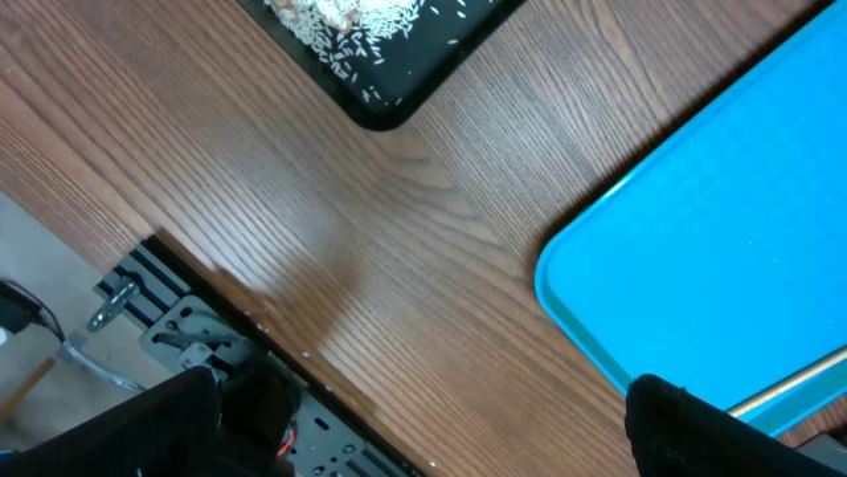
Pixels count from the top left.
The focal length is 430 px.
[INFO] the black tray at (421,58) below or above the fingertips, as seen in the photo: Above.
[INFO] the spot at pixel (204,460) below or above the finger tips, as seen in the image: Below.
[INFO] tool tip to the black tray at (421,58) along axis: 25.6 centimetres.
